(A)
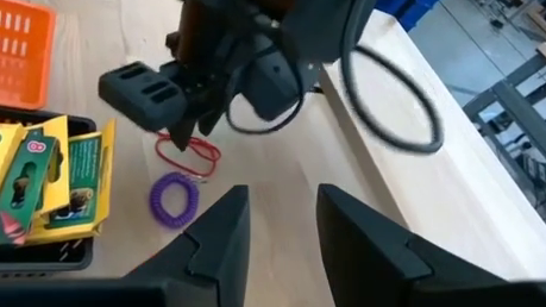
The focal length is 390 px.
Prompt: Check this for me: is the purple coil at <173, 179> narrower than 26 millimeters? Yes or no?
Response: No.

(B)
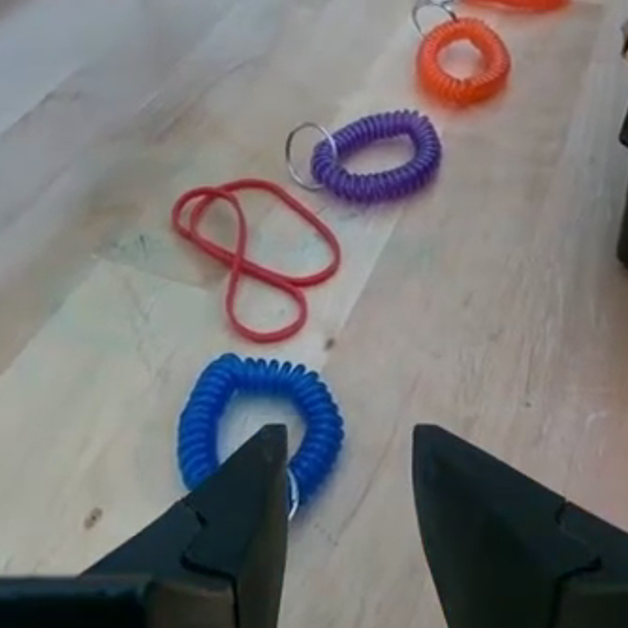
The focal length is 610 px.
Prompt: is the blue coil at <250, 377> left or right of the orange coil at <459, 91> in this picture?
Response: Left.

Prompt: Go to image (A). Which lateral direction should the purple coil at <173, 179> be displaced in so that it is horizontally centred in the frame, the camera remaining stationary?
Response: Right.

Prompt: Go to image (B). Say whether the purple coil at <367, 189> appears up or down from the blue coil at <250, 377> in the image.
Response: Up.

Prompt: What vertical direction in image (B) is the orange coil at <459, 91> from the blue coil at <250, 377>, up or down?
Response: Up.

